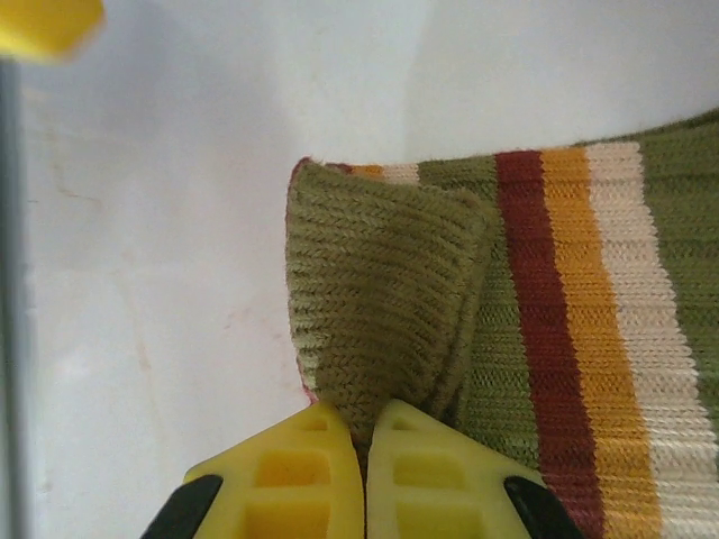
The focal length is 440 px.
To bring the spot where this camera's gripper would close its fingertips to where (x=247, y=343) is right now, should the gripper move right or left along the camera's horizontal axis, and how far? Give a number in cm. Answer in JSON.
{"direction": "left", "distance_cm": 3.3}

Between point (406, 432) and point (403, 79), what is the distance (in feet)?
0.309

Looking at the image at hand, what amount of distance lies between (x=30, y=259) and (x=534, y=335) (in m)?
0.190

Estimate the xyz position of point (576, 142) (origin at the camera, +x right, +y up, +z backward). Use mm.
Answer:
(51, 30, -102)

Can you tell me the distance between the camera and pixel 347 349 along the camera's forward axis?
8.9 centimetres

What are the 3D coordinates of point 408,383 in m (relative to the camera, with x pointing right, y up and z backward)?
(0.011, -0.024, -0.093)

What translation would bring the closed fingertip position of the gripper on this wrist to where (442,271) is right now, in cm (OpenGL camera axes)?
(1.7, 3.3, -0.1)

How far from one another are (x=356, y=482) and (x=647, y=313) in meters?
0.069

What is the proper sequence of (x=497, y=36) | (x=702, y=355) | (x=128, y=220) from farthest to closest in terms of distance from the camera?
(x=128, y=220) > (x=497, y=36) > (x=702, y=355)

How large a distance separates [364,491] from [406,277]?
0.147 ft

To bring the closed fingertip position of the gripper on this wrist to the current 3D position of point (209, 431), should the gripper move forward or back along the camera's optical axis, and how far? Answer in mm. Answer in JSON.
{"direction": "forward", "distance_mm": 35}

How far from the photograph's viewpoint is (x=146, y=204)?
15.5 cm

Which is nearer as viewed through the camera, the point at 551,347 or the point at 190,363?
the point at 551,347

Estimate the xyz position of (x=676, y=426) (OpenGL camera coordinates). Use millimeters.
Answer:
(63, -31, -86)

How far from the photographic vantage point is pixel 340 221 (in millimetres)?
95

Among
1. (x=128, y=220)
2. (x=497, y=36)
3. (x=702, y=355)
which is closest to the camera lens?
(x=702, y=355)

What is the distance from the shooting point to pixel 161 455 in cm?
13.5

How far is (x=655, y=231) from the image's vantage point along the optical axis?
3.61 inches

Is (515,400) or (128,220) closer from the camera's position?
(515,400)

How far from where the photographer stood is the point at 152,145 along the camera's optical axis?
0.522 feet

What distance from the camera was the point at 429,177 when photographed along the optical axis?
111 millimetres

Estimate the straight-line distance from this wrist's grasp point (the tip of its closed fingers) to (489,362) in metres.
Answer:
0.031

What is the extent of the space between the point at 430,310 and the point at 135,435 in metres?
0.108

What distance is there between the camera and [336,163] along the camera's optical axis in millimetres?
127

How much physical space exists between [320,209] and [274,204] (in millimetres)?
41

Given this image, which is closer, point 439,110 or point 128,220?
point 439,110

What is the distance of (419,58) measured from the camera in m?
0.122
